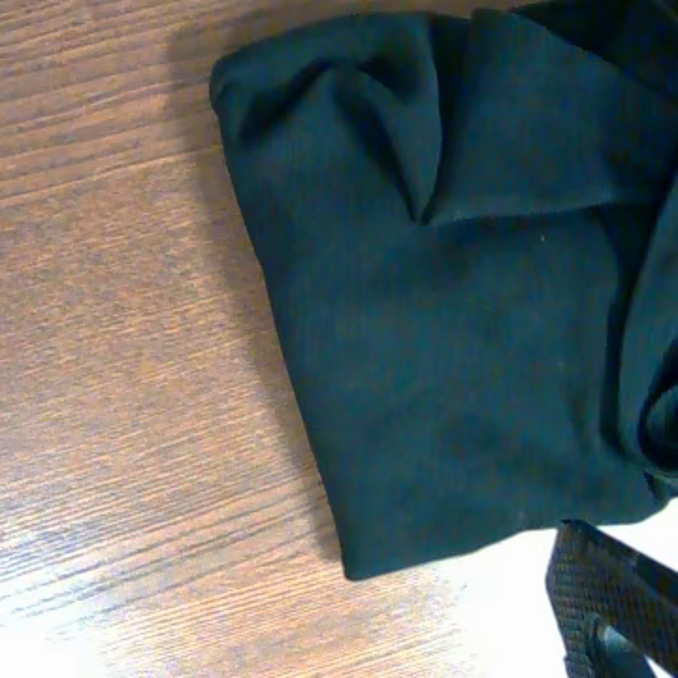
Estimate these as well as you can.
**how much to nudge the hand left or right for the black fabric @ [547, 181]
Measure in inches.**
About 4 inches right, I think.

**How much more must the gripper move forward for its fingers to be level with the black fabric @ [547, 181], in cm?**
Something like 15 centimetres.

